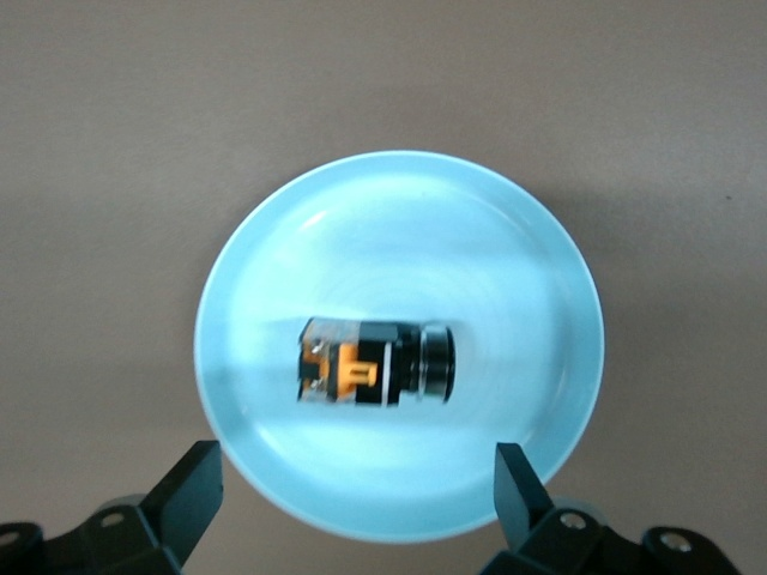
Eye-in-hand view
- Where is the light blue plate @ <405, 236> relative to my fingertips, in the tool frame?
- 0.7 in right, 3.3 in up, 2.2 in forward
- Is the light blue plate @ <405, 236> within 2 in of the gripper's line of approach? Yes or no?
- No
